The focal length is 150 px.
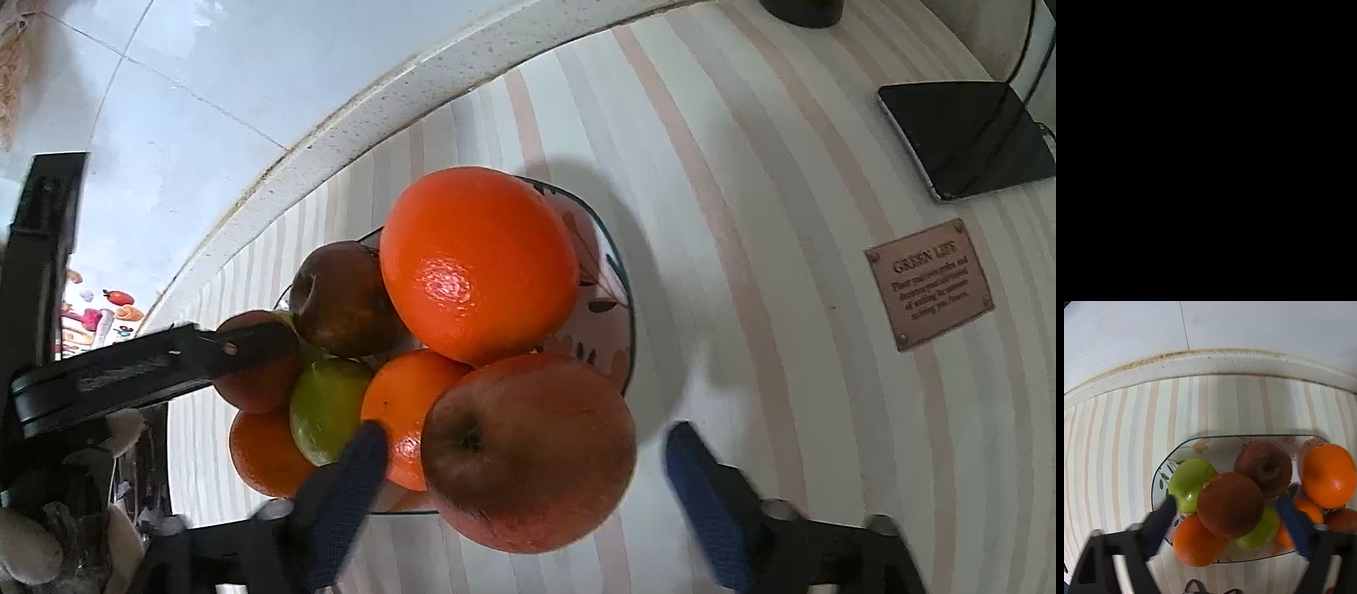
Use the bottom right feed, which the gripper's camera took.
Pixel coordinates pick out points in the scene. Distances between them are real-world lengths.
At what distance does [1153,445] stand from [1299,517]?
20.0 centimetres

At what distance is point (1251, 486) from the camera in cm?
10.8

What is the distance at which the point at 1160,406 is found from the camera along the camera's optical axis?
222 millimetres

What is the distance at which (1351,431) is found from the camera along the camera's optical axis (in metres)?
0.197

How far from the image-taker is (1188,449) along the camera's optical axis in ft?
0.600

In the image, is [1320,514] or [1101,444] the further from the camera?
[1101,444]

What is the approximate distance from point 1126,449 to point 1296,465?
25.3cm

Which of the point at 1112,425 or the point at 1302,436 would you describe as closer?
the point at 1302,436

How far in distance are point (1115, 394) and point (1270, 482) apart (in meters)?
0.292

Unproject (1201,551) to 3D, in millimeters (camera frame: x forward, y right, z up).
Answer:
(117, -11, -97)

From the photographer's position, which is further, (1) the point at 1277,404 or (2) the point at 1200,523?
(1) the point at 1277,404

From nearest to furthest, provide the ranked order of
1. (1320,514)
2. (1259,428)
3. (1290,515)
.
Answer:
(1290,515) < (1320,514) < (1259,428)

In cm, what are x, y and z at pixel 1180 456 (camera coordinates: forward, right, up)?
(18.2, -3.7, -1.1)

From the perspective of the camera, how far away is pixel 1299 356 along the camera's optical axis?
7.12 inches

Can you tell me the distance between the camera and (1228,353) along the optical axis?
187mm

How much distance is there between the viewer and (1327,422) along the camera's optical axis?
0.203m

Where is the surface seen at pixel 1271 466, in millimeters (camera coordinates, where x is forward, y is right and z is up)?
(131, 56, -17)

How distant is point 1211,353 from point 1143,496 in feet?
0.746

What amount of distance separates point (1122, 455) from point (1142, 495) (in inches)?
2.77

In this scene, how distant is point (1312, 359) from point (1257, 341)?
0.105 m

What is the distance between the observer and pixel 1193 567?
6.75 inches

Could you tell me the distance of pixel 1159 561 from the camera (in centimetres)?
17.5

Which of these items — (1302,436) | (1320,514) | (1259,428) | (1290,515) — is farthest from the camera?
(1259,428)
